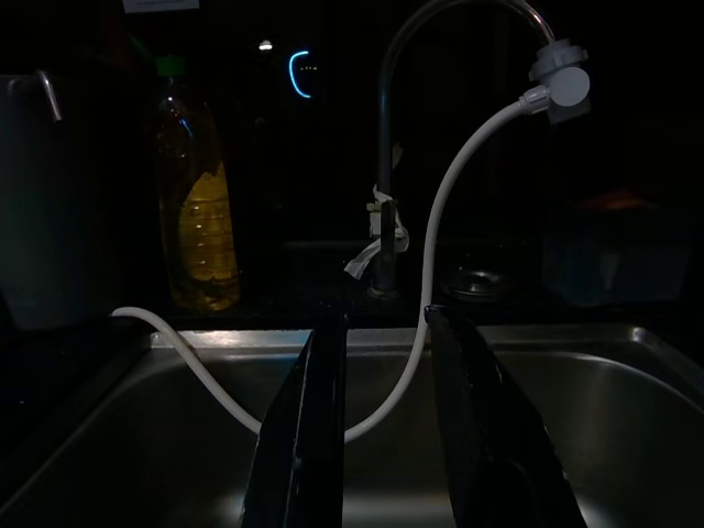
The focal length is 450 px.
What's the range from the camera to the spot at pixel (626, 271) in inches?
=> About 18.4 inches.
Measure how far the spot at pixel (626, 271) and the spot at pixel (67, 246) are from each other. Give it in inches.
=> About 22.6 inches.
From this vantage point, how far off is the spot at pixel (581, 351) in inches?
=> About 17.6 inches.
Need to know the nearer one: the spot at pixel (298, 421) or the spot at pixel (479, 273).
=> The spot at pixel (298, 421).
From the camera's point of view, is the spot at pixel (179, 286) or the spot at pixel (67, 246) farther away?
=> The spot at pixel (179, 286).
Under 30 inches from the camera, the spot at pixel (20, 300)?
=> Yes.
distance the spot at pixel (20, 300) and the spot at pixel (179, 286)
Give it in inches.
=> About 5.9 inches.
